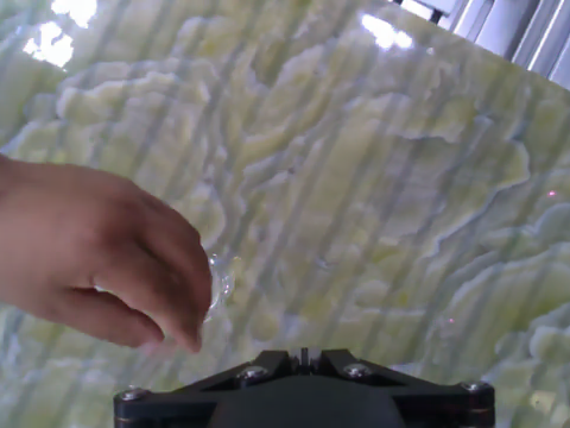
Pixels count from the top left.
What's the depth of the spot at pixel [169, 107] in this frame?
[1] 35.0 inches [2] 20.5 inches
[2]
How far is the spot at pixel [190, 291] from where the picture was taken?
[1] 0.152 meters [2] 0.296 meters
[2]
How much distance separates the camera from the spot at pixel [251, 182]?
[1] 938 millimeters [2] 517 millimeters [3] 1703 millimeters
[2]
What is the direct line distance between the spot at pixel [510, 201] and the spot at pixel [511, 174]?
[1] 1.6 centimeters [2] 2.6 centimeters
[2]
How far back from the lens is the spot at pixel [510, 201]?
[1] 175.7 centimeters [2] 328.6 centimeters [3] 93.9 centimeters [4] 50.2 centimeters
[4]
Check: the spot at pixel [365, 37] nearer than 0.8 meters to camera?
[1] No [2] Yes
[2]
